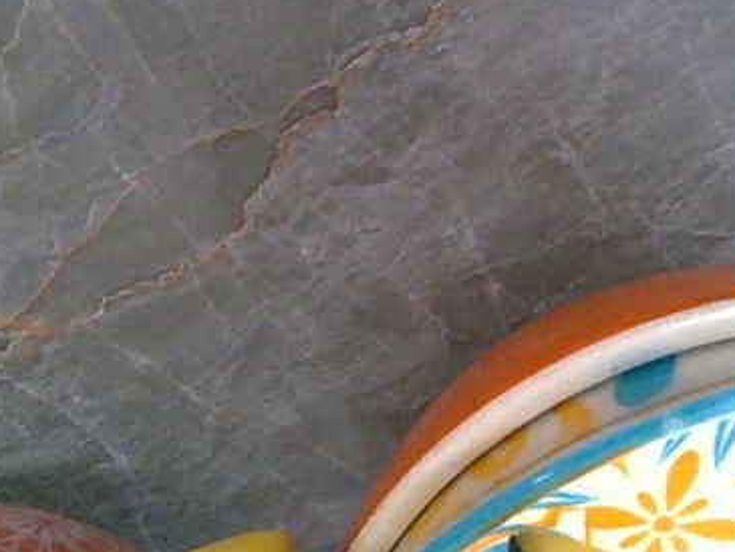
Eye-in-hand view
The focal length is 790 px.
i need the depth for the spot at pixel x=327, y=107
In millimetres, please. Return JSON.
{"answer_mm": 128}
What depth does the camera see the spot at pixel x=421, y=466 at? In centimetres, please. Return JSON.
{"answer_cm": 8.3}
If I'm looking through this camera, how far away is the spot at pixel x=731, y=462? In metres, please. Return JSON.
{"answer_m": 0.123}
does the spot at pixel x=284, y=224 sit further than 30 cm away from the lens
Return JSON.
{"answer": false}
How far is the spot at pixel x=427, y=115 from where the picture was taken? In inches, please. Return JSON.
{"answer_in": 5.0}
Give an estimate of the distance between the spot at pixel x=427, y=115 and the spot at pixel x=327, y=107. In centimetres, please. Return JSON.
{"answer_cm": 1.6}
